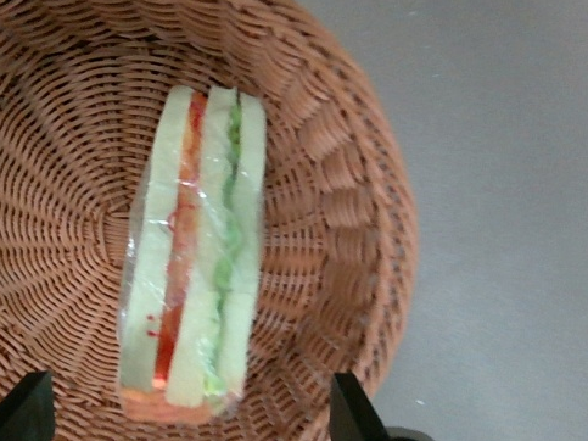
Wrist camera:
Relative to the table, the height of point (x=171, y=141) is 5.7 cm.
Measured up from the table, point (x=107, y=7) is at 3.0 cm.
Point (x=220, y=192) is 7.4 cm above the table.
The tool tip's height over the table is 12.4 cm.
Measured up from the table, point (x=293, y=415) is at 4.7 cm.
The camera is 26.7 cm above the table.
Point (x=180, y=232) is 9.3 cm above the table.
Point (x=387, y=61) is 0.0 cm above the table.
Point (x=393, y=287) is 5.4 cm above the table.
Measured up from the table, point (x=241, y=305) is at 10.4 cm.
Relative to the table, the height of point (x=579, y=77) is 0.0 cm.
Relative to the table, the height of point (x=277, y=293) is 1.6 cm.
